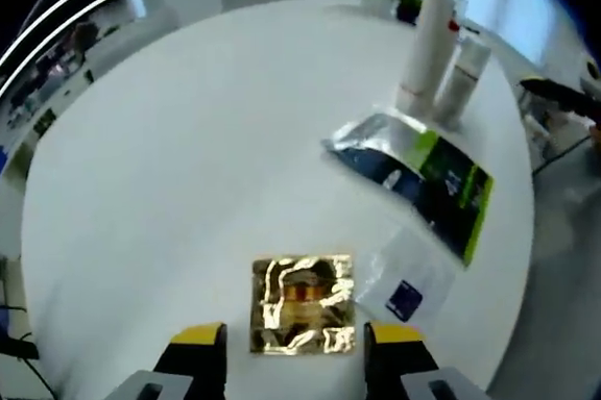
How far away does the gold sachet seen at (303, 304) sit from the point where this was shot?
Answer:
About 13 centimetres from the camera.
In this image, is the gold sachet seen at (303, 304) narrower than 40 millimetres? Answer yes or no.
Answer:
No
